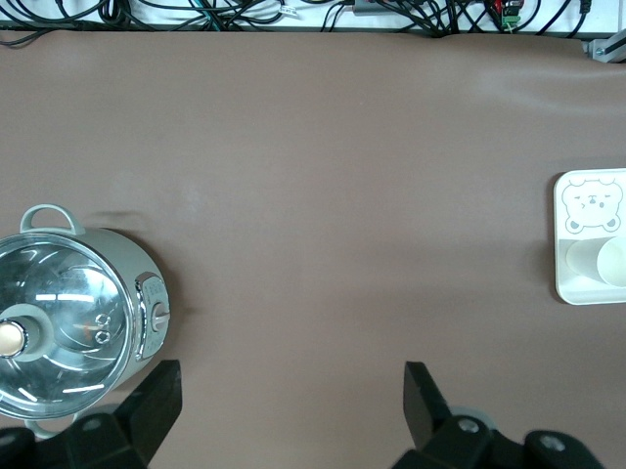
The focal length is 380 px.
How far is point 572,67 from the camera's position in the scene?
0.617m

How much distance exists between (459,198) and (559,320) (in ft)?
0.879

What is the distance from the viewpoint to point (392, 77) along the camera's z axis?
0.613m

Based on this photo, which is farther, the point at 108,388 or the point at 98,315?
the point at 98,315

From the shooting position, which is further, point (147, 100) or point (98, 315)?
point (147, 100)

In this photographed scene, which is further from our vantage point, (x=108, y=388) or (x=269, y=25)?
(x=269, y=25)

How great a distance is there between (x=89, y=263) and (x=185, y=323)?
6.74 inches

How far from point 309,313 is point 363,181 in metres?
0.232

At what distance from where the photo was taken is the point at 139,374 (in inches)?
24.36

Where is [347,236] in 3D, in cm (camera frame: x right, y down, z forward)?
(5.1, -0.3, 61.9)

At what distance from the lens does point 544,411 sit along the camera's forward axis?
63.3cm

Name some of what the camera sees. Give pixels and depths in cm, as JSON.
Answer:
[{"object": "tray", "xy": [562, 235], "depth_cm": 62.2}, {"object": "cup", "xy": [597, 262], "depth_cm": 54.1}]

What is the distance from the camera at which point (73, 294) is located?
0.550m

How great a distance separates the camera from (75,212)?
610 millimetres

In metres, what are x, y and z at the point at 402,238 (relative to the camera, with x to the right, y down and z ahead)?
(0.141, 0.000, 0.621)

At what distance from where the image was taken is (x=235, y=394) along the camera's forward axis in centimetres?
62.3

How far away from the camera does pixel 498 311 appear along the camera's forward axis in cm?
62.7

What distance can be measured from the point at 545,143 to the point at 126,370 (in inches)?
28.63
